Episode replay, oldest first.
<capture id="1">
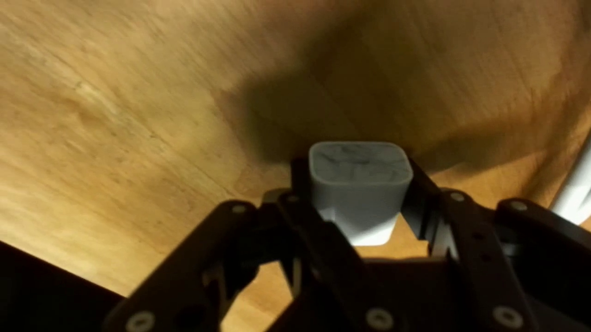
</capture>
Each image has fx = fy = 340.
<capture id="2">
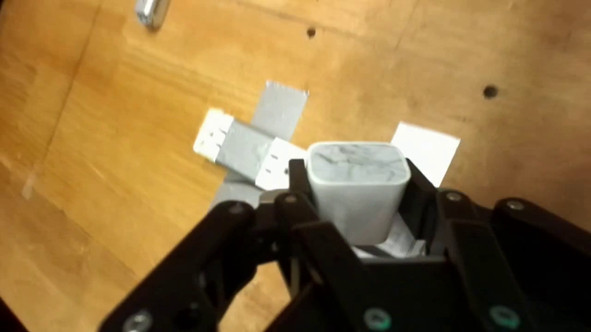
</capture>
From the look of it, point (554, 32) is 243 millimeters from the camera.
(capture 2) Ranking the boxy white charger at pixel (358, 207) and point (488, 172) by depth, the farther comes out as point (488, 172).
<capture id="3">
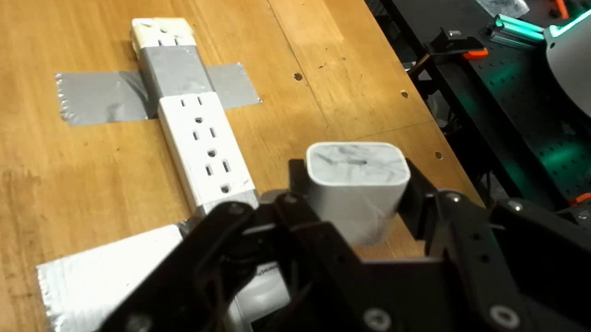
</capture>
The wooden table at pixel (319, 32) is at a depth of 391 millimeters.
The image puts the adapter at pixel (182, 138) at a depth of 241 millimeters.
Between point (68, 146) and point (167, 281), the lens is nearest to point (167, 281).
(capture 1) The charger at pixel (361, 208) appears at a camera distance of 141 millimeters.
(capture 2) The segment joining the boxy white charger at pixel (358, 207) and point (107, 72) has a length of 411 millimeters.
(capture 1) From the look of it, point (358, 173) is 136 millimeters from the camera.
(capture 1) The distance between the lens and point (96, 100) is 145 millimeters.
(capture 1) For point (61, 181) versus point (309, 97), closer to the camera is point (309, 97).
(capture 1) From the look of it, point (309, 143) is 155 millimeters from the camera.
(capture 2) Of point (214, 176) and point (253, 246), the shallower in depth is point (253, 246).
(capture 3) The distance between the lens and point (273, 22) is 370 millimeters.
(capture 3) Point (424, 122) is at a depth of 390 millimeters.
